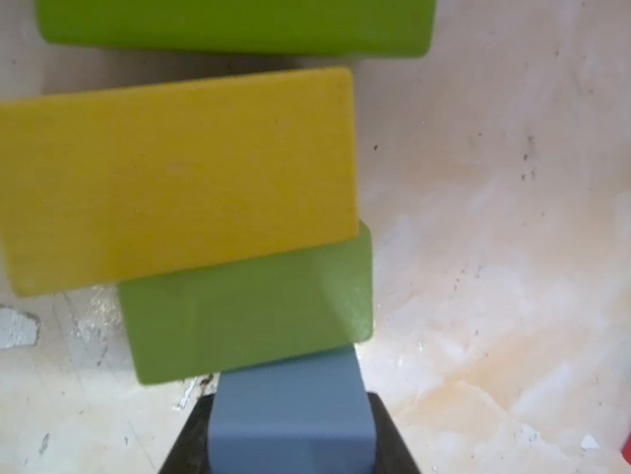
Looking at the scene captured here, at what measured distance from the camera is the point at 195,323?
7.7cm

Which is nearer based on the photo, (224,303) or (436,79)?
(224,303)

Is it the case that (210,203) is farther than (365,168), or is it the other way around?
(365,168)

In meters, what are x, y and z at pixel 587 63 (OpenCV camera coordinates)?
(0.073, -0.045, 0.109)

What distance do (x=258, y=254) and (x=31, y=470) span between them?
0.10 metres

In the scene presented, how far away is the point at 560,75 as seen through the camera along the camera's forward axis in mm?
108

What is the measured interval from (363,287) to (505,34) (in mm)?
71

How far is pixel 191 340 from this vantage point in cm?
7.8

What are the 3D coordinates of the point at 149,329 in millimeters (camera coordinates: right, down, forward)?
(-32, 16, 75)

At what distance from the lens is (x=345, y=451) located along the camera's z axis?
7.5 centimetres

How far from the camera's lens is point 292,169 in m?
0.07

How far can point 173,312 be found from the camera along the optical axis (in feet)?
0.24

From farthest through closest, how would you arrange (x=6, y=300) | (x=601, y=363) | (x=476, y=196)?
(x=601, y=363), (x=476, y=196), (x=6, y=300)

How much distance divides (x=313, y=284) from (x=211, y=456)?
0.03m

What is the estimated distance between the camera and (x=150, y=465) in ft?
0.38

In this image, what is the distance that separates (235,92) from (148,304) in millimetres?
40

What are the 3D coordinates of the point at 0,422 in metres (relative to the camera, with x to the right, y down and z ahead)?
(-0.081, 0.044, 0.099)

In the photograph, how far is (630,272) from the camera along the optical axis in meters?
0.14

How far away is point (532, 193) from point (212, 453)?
4.16 inches

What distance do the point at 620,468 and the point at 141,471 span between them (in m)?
0.19

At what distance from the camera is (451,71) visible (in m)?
0.10

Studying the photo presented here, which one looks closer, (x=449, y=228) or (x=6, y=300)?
(x=6, y=300)

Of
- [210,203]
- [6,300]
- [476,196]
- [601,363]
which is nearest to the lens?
[210,203]
